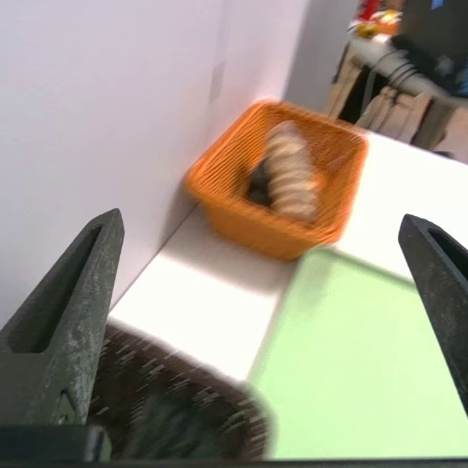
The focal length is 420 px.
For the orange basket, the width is 19.9cm.
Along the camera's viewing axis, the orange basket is 49.5cm out.
